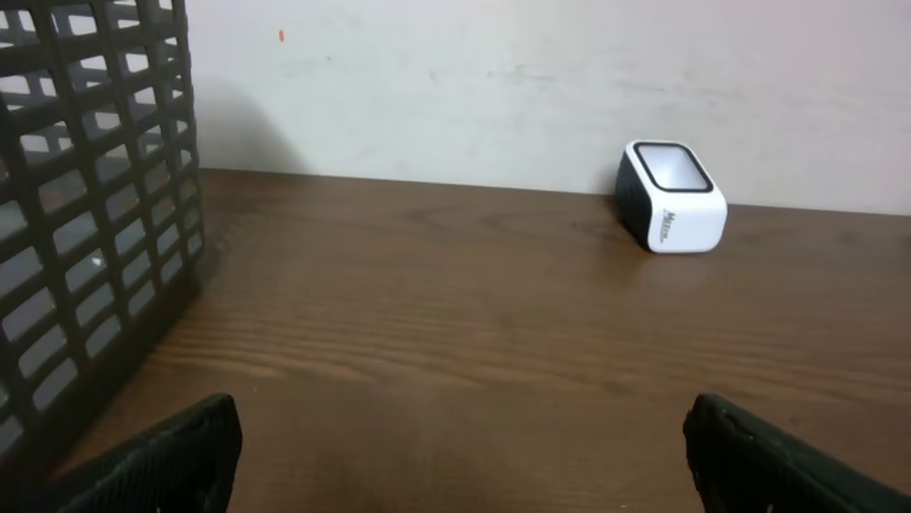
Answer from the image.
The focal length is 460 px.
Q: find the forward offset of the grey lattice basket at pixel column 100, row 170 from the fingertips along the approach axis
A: roughly 16 centimeters
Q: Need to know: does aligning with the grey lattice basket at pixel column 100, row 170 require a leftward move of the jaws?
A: yes
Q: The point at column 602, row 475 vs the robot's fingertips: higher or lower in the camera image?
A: lower
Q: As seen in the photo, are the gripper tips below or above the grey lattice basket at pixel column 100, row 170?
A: below
